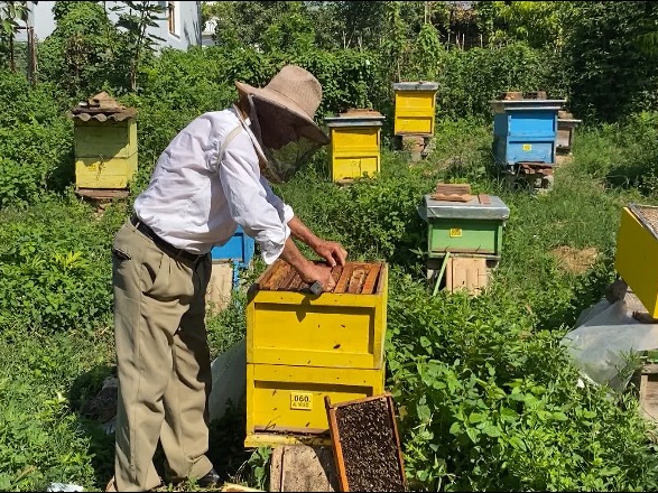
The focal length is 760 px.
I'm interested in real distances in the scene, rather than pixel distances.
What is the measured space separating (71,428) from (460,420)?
6.05 ft

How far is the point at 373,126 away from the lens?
832cm

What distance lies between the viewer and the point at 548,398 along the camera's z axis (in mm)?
3058

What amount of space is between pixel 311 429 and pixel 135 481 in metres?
0.70

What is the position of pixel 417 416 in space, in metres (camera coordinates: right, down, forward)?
(0.35, 0.68, 3.03)

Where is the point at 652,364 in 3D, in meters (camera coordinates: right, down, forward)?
(1.42, 0.52, 3.37)

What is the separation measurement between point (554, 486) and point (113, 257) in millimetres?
1860

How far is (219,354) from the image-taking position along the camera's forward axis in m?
4.46

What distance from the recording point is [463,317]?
3.51 metres

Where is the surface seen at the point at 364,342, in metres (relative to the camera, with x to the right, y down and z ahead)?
(0.14, 0.36, 2.88)

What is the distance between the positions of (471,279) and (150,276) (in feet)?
10.4

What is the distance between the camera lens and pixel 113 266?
3000mm

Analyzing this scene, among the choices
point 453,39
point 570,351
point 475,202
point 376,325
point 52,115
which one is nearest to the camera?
point 376,325

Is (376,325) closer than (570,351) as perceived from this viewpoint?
Yes

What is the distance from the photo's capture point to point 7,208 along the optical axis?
7.43 m

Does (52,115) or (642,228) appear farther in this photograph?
(52,115)

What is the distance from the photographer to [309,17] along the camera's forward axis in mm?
18635

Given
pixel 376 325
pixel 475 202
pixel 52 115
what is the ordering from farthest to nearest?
pixel 52 115 > pixel 475 202 > pixel 376 325

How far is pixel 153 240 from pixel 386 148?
7607 mm

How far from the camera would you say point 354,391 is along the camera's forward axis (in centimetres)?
294

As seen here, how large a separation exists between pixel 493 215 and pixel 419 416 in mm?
2821

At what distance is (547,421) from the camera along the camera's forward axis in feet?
9.50
